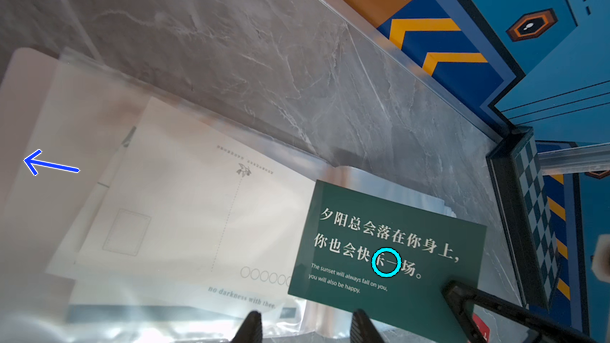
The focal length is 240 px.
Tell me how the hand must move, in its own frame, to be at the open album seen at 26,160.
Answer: Left: 15.0 centimeters, up: 4.1 centimeters, forward: 5.8 centimeters.
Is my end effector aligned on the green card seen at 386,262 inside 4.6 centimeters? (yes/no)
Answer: No.
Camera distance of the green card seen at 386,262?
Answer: 20.0 centimeters.
